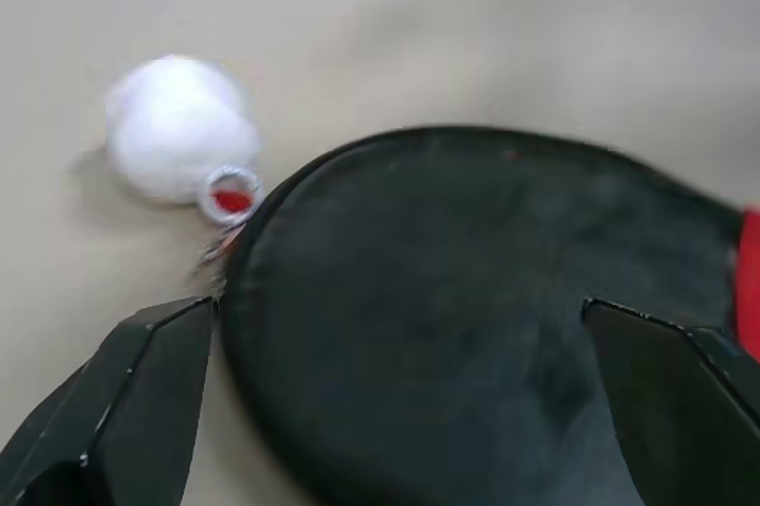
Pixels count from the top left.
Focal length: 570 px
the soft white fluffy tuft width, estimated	5.6 cm
